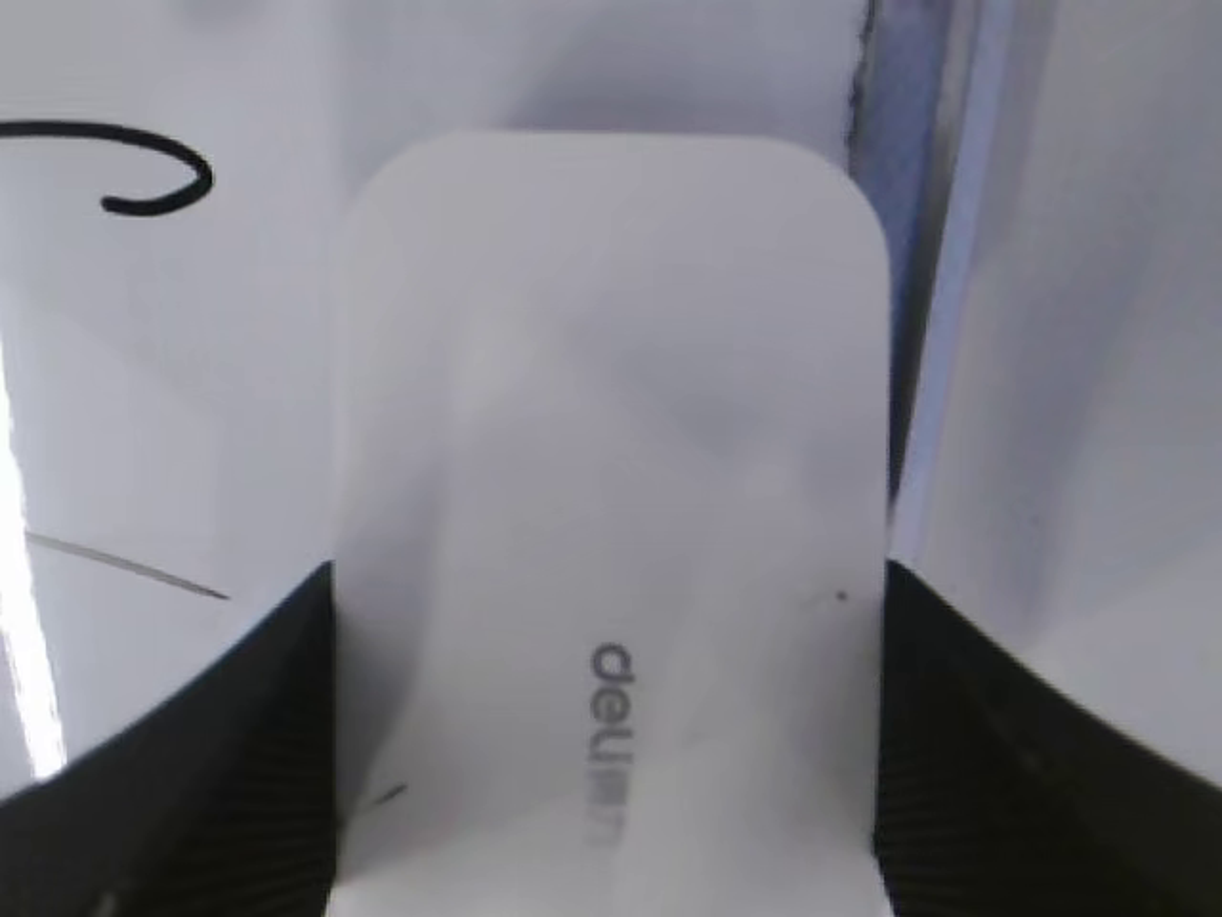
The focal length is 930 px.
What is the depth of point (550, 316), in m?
0.103
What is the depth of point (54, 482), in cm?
14.4
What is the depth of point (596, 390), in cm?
10.4
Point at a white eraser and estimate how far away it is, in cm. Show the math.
Position in the image: (611, 480)
Endpoints: (340, 524), (884, 524)
Span in pixels = 884 − 340 = 544 px
Real span ≈ 6.1 cm
Depth = focal length × real span / span in pixels = 930 × 6.1 / 544 = 10.4 cm
